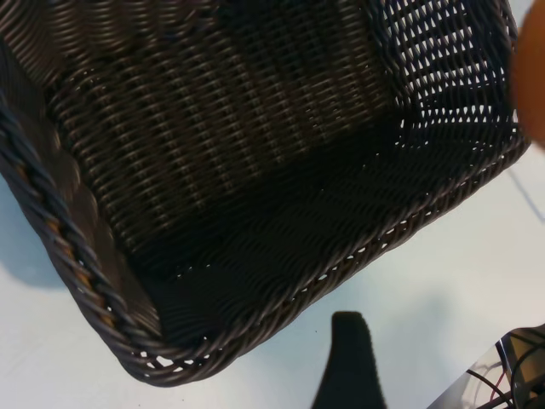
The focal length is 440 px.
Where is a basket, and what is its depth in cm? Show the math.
Location: (409, 217)
Opposite edges: (13, 193), (473, 193)
Span in pixels = 473 − 13 = 460 px
Real span ≈ 22.1 cm
Distance = focal length × real span ÷ span in pixels = 440 × 22.1 ÷ 460 = 21.1 cm
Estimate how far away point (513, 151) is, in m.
0.260
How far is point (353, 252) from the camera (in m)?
0.213
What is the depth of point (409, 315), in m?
0.349
